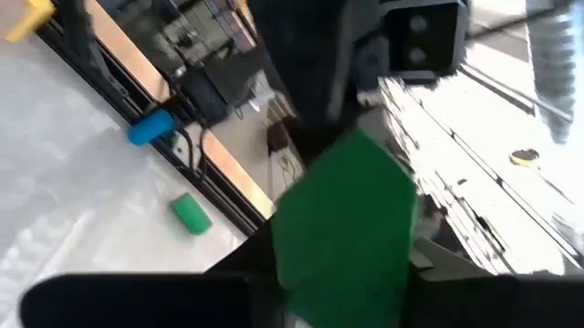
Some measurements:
1. If a hook dragged the green block at 187,209 horizontally until it reached the nearer side edge of the picture, would it move right or left?
left
2. Which side of the blue cylinder at 157,124 do I nudge, right or left, so it ends up closer to the middle of the image?
left
